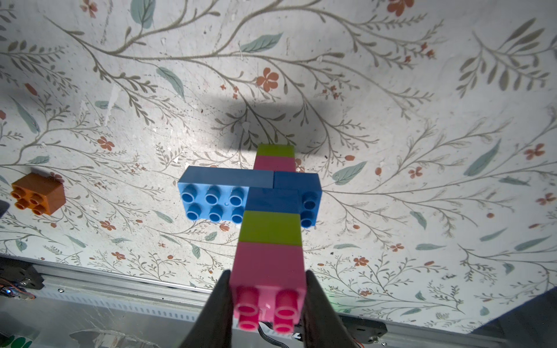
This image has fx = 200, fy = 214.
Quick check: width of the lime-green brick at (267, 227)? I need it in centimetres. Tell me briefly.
Approximately 1.7 centimeters.
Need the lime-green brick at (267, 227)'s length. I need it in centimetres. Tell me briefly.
3.1 centimeters end to end.
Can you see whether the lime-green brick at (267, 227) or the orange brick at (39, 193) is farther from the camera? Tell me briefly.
The orange brick, it's more distant.
